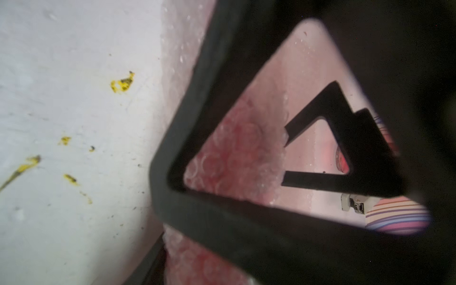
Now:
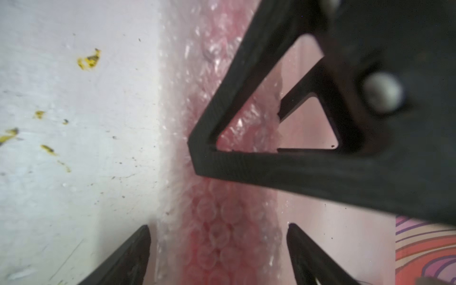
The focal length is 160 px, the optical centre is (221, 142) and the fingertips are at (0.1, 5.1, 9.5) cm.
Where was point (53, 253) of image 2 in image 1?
out of view
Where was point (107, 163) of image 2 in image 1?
[130, 193]
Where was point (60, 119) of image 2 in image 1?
[87, 146]
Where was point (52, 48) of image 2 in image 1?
[87, 69]
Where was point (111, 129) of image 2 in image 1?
[138, 157]
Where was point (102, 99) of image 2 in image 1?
[132, 124]
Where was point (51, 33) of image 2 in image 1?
[87, 53]
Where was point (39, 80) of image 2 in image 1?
[69, 102]
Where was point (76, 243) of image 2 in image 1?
[91, 280]
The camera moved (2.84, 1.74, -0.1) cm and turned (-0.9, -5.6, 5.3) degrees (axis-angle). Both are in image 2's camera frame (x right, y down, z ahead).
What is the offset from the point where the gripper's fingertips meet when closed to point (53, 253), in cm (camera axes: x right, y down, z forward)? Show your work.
Match in image 1: out of view, so can't triangulate
Depth by eye ≈ 8.2 cm
Right of the camera ≈ -8.6 cm
Down from the camera ≈ 5.4 cm
From the fingertips = (right, down, depth) − fingertips = (-8.6, 5.4, 8.2) − (0.1, 5.1, 9.5) = (-8.7, 0.3, -1.3) cm
Would closing now pinch that exact spot? no
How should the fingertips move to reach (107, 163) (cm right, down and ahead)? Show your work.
Match in image 1: (130, 193)
Lens distortion: small
Corrected for the turn = (130, 193) rotated by (0.9, 5.6, -5.3) degrees = (155, 195)
Disparity in x = 155 − 107 = 48 px
Pixels from centre = 155 − 221 = -66 px
Depth = (focal length × move right − pixels from centre × move ahead) / disparity = (160 × 2.84 − (-66) × (-0.1)) / 48 = (454.4 − 6.6) / 48 = 447.8 / 48 = 9.3 cm
Right of the camera = (x − centre x) × depth / focal length = (107 − 221) × 9.3 / 160 = -6.6 cm
Down from the camera = (y − centre y) × depth / focal length = (163 − 142) × 9.3 / 160 = 1.2 cm
From the fingertips = (right, down, depth) − fingertips = (-6.6, 1.2, 9.3) − (0.1, 5.1, 9.5) = (-6.7, -3.9, -0.2) cm
Would closing now pinch that exact spot? no
